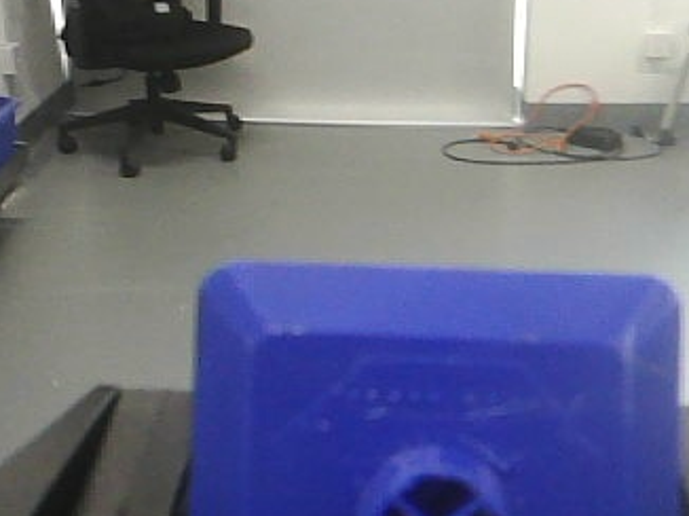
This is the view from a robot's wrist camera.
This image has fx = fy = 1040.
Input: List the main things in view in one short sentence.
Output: There is a blue plastic object, a black office chair, orange and black cables, a grey floor and a pale wall.
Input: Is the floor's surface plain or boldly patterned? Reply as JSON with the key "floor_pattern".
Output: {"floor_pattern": "plain"}
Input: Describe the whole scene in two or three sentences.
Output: A blue plastic object with sloped edges fills the lower foreground, seen close up. Behind it is a grey floor with a black wheeled office chair on the left and a loose pile of orange and black cables on the right. A pale wall and a grey panel are at the back.
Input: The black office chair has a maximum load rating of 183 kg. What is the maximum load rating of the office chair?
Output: 183 kg
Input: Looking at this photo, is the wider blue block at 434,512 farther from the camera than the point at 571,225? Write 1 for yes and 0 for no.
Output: 0
